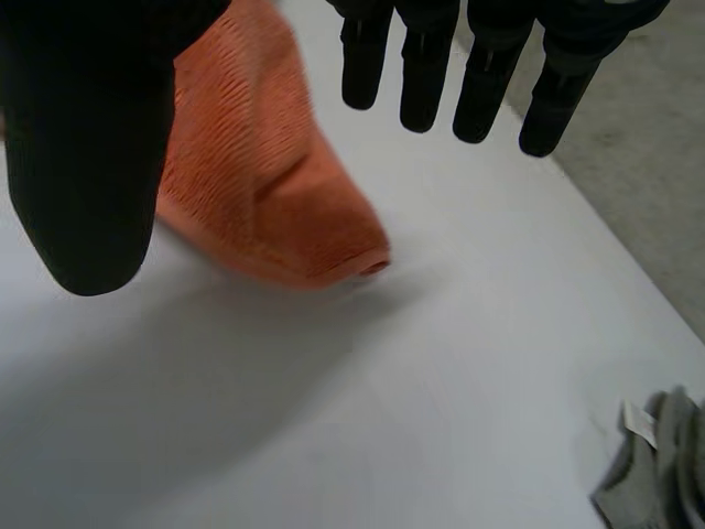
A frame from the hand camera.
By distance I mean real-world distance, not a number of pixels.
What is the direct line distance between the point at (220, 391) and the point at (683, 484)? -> 27.6cm
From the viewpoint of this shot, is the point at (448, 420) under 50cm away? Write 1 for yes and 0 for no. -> 1
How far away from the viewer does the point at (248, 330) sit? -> 18.3cm
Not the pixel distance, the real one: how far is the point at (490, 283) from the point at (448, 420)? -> 12.8cm
